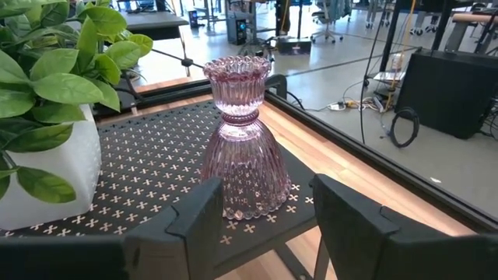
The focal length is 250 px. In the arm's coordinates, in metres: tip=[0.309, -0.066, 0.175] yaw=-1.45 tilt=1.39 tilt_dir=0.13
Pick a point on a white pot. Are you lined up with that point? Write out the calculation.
White pot: pixel (71, 160)
Where the gripper would land, going straight down: (269, 265)
Offset right in the image ≈ -0.117 m
Offset up in the image ≈ 0.040 m
Image right, in the arm's axes = (cos(yaw), sin(yaw)) = (cos(-1.45), sin(-1.45)) = (0.121, -0.993)
Image up, in the arm's axes = (-sin(yaw), cos(yaw)) = (0.993, 0.121)
Move = offset right × image right + offset up × image up = -0.117 × (0.121, -0.993) + 0.040 × (0.993, 0.121) = (0.026, 0.121) m
Goal = tip + move = (0.309, -0.066) + (0.026, 0.121) = (0.335, 0.055) m
Length of the move = √(0.026² + 0.121²) = 0.124 m
Lined up (within 0.02 m)? 0.124 ≥ 0.02, so no
